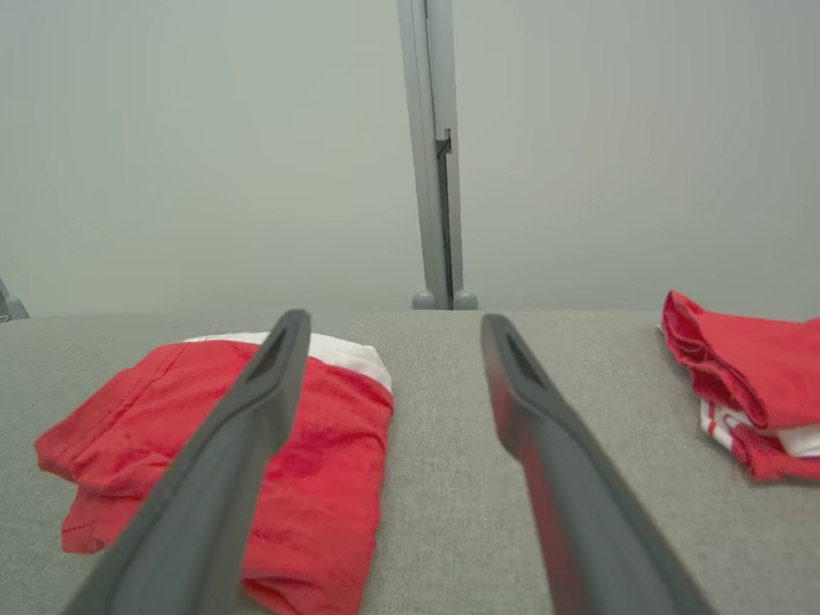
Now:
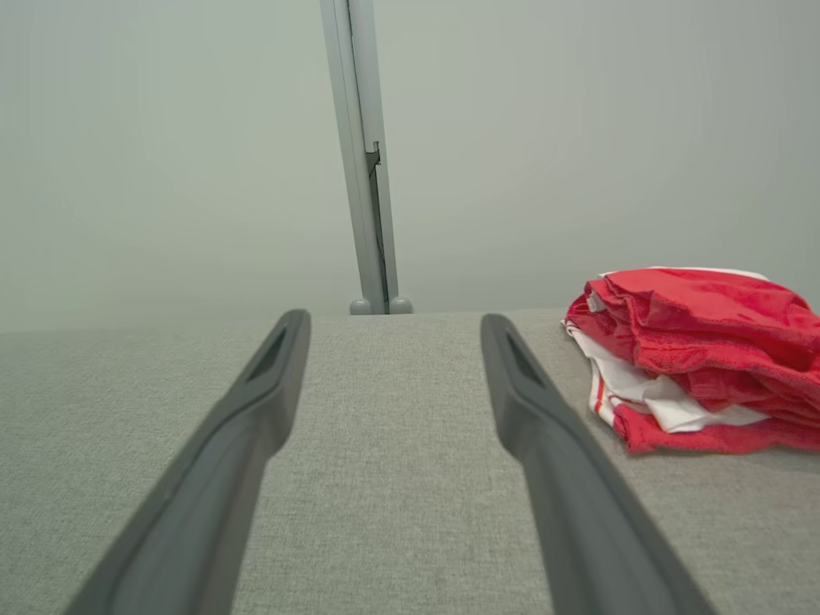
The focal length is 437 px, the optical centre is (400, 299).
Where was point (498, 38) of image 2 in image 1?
[585, 15]
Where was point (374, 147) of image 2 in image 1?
[445, 135]
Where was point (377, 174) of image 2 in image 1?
[447, 162]
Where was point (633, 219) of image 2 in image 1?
[727, 213]
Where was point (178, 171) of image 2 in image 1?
[247, 159]
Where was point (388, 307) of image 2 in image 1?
[452, 301]
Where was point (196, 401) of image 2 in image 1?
hidden
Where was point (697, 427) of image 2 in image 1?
out of view
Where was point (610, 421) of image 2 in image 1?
[728, 444]
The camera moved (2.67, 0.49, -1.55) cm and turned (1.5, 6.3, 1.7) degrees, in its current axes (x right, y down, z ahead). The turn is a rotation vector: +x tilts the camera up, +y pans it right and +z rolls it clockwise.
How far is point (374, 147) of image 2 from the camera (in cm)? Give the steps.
Match in image 1: (445, 135)
Lens distortion: small
With the camera's turn undone = (445, 135) rotated by (-1.5, -6.3, -1.7) degrees = (392, 148)
Shift in x = 392 - 374 = 18 px
Pixels from centre = 392 - 400 = -8 px
Depth = (focal length · move right - pixels from centre · move ahead) / shift = (437 · 2.67 - (-8) · (-1.55)) / 18 = (1166.79 - 12.4) / 18 = 1154.39 / 18 = 64.1 cm
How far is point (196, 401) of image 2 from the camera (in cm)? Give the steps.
Match in image 1: hidden, so can't triangulate
Estimated depth ≈ 33.0 cm
